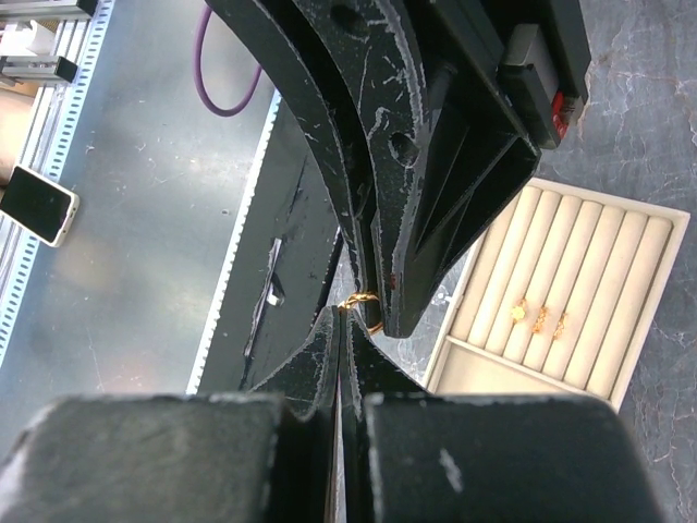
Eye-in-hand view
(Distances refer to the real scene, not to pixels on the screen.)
<question>how far apart point (x=272, y=173) and point (x=77, y=337)</question>
<answer>I'd say 34.6 cm.</answer>
<question>Depth to point (x=60, y=84), please.</question>
<answer>Close to 64.9 cm.</answer>
<question>Range to point (x=272, y=173)?</question>
<answer>46.9 cm.</answer>
<question>If you measured straight from point (x=473, y=365) to point (x=187, y=371) with a ruler, what would you get?</question>
<answer>Looks like 30.9 cm.</answer>
